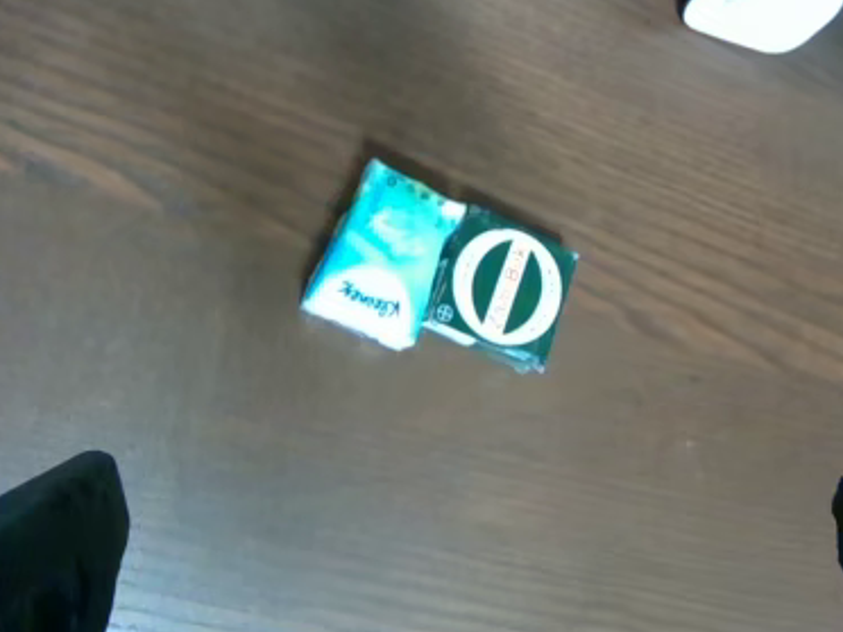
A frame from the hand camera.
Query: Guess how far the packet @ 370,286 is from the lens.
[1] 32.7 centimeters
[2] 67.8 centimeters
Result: [1] 32.7 centimeters
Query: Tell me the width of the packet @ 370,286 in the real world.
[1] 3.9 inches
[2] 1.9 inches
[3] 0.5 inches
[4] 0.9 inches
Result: [2] 1.9 inches
